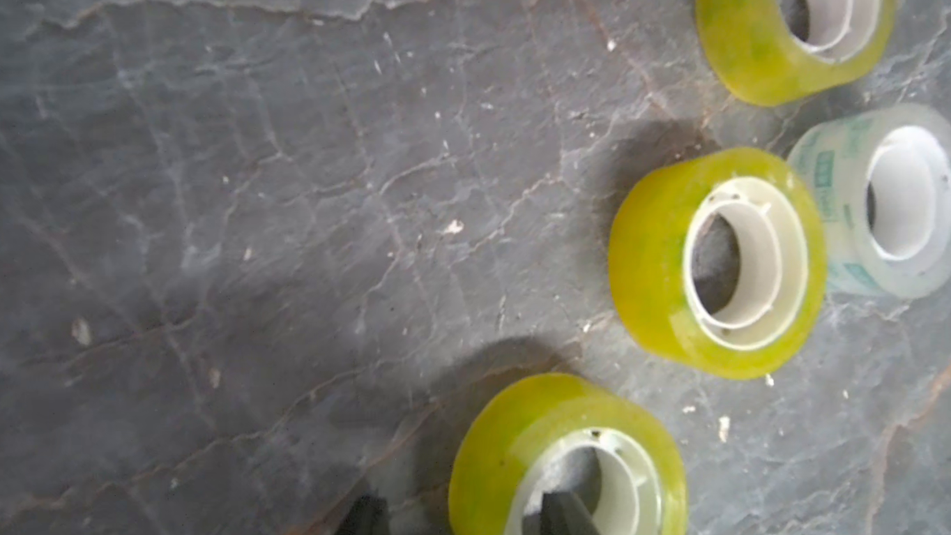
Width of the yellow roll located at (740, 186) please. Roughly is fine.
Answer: Roughly 5 cm
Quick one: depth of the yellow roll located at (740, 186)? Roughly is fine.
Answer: Roughly 11 cm
